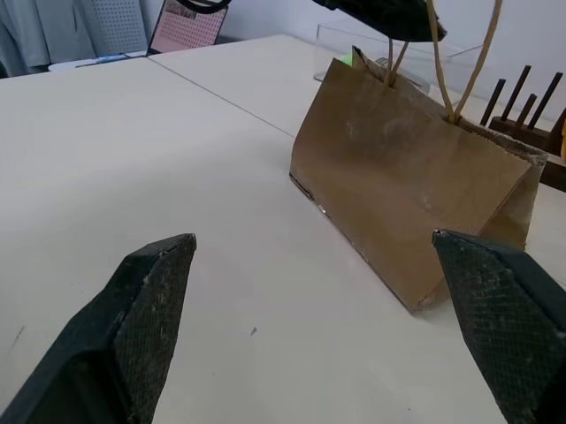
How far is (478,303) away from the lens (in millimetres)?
79

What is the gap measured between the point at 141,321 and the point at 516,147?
0.729ft

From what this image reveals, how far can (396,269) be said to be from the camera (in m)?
0.253

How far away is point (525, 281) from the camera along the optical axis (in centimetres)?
6.7

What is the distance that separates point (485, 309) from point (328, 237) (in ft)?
0.749

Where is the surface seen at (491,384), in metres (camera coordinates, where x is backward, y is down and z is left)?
(-0.075, 0.038, -0.046)

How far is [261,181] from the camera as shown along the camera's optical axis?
36.5cm

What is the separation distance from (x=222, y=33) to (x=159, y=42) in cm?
28.6

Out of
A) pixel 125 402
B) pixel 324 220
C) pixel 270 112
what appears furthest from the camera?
pixel 270 112

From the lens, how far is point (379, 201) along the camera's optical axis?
271mm

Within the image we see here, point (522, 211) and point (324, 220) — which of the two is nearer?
point (522, 211)

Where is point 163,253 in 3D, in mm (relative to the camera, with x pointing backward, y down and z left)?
(-81, 9, 27)

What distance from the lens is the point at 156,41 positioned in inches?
45.29

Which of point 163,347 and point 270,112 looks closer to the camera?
point 163,347

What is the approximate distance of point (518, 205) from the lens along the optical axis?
0.682 feet

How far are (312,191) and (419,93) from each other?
5.13 inches

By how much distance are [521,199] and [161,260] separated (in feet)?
0.701

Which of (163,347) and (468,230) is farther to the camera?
(468,230)

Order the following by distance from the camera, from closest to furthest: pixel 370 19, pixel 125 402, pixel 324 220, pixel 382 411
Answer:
pixel 125 402 < pixel 382 411 < pixel 370 19 < pixel 324 220

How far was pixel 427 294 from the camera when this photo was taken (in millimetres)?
229

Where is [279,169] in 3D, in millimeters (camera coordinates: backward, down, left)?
(-386, -48, 1)

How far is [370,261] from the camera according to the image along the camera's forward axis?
278 millimetres
